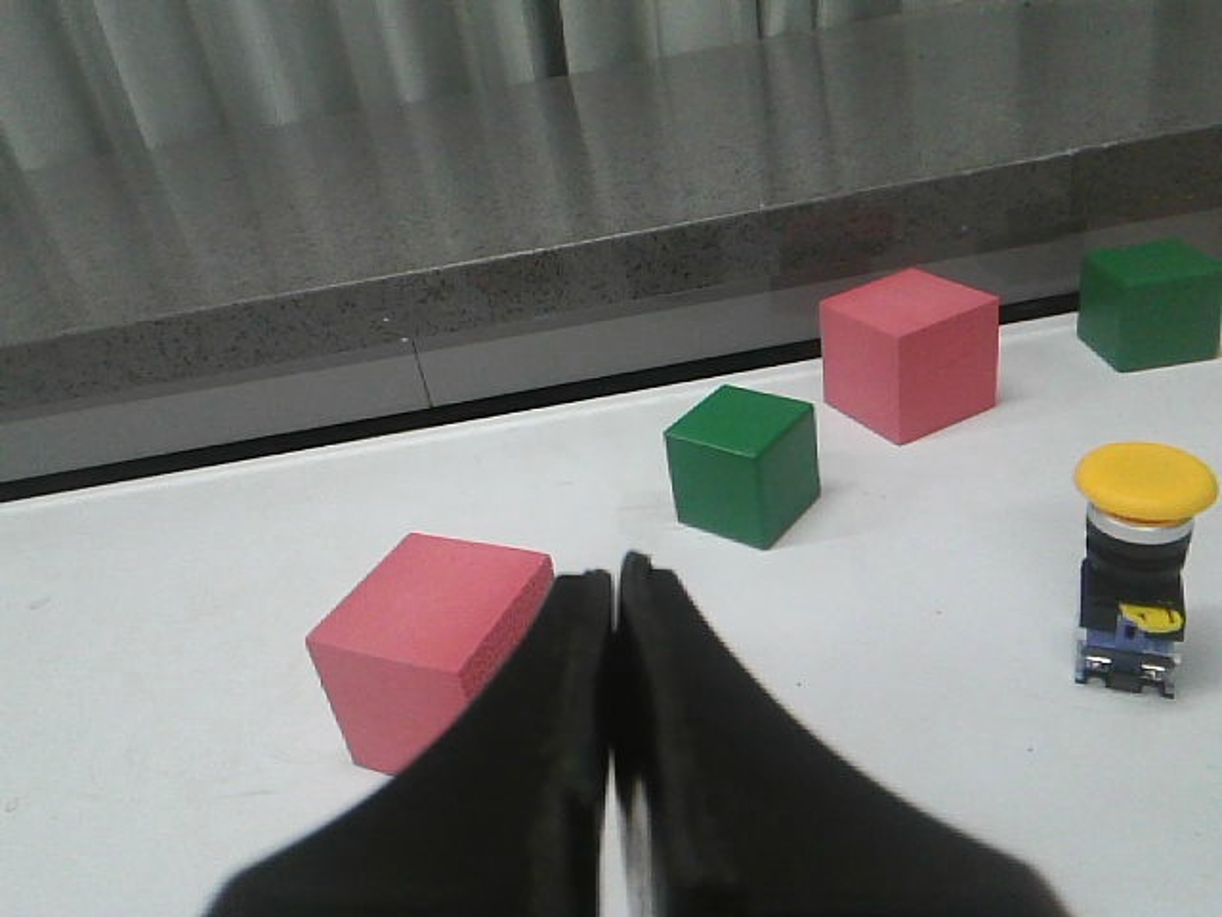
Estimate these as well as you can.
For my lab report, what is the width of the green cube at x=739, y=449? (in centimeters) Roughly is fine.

Approximately 6 cm

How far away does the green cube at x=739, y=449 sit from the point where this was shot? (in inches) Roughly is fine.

Approximately 15 in

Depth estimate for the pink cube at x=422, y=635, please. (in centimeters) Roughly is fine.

Approximately 30 cm

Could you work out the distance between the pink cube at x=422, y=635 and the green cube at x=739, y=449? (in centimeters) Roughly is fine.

Approximately 15 cm

